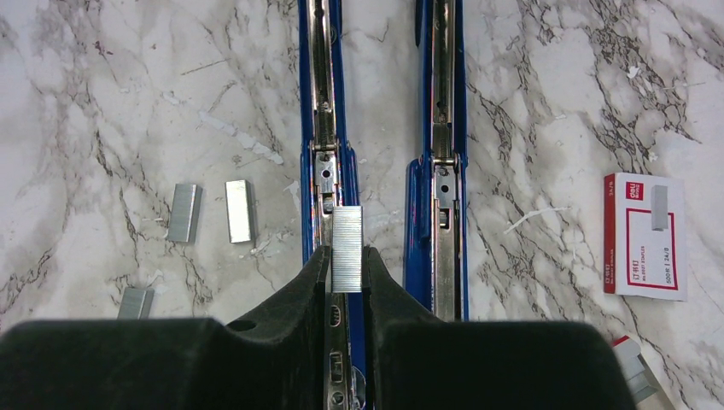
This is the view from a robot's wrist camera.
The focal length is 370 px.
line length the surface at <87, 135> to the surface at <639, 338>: 34cm
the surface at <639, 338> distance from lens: 20cm
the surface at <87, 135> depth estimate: 22cm
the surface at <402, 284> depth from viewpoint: 21cm
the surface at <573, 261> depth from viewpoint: 21cm
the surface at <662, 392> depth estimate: 20cm
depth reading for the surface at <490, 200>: 22cm
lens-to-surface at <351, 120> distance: 22cm
